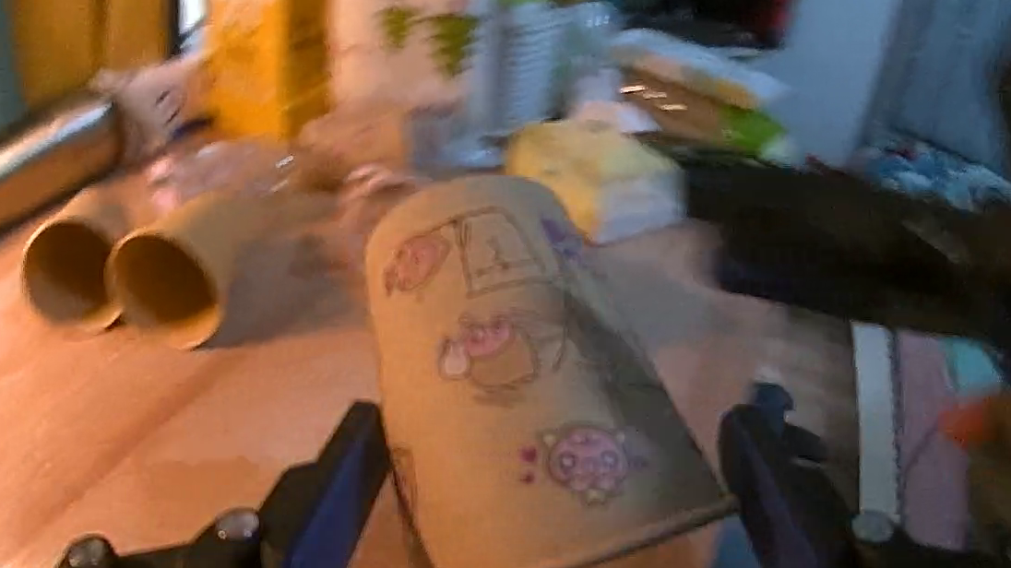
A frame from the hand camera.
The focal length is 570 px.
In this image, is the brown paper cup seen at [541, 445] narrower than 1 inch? nope
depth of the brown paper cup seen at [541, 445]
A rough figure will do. approximately 9 centimeters
